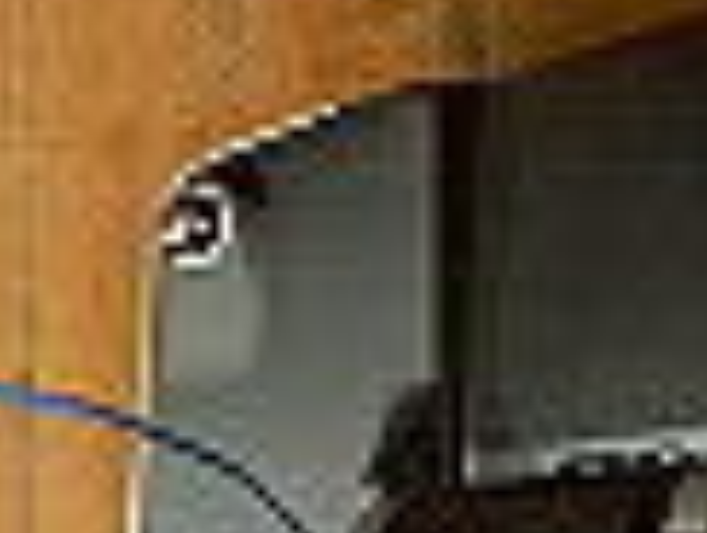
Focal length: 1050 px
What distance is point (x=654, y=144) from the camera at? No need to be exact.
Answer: 20 inches
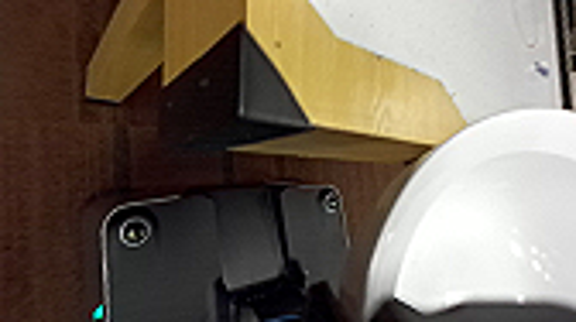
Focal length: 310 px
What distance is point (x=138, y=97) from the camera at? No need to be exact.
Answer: 35 inches
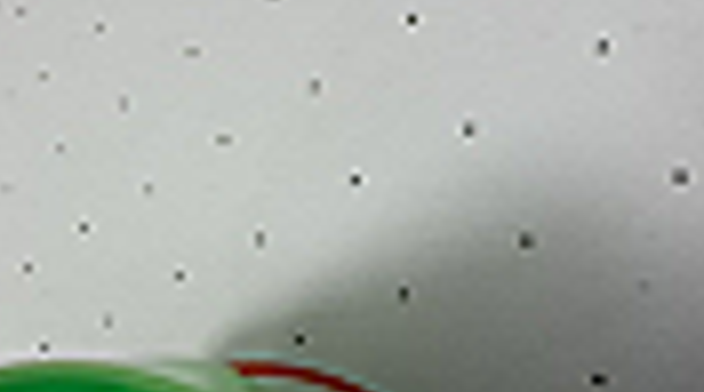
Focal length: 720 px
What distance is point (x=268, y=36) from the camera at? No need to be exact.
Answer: 6 inches
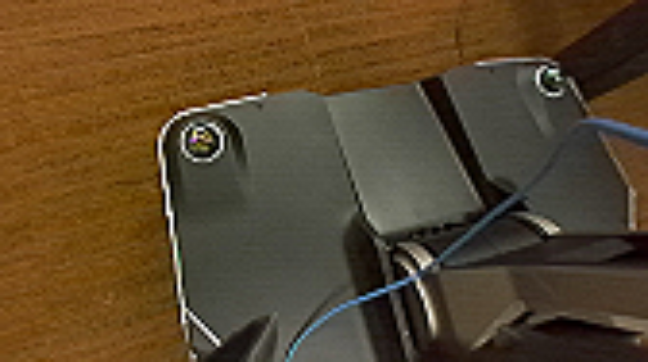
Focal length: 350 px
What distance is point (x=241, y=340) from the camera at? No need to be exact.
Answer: 4 inches
